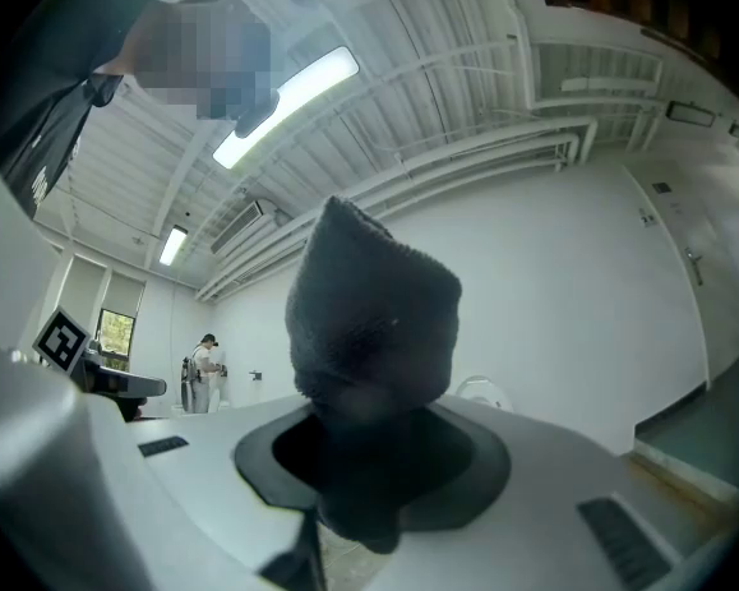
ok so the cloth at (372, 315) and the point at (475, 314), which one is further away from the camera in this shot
The point at (475, 314).
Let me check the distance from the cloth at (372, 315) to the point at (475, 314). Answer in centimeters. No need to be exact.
137 centimetres.
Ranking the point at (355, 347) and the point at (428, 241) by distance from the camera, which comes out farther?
The point at (428, 241).
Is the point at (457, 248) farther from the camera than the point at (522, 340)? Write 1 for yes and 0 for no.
1
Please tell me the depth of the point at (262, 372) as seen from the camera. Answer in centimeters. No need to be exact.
219 centimetres.
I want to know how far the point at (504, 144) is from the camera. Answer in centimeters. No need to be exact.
105 centimetres.
